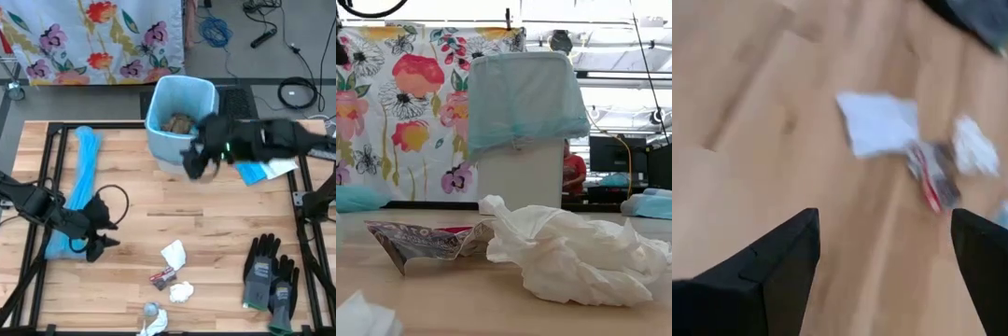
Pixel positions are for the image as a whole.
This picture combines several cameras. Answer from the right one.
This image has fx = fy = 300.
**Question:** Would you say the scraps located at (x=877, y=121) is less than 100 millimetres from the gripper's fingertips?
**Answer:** No.

